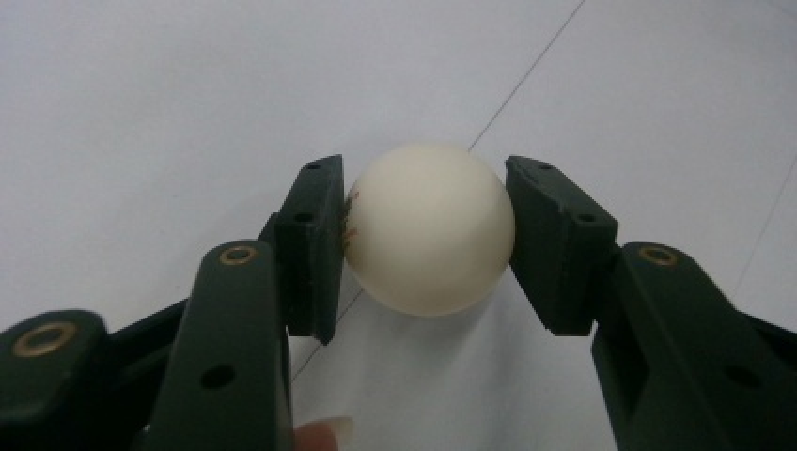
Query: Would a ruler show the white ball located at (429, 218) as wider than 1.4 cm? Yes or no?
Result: Yes.
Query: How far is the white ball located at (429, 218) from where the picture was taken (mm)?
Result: 73 mm or so.
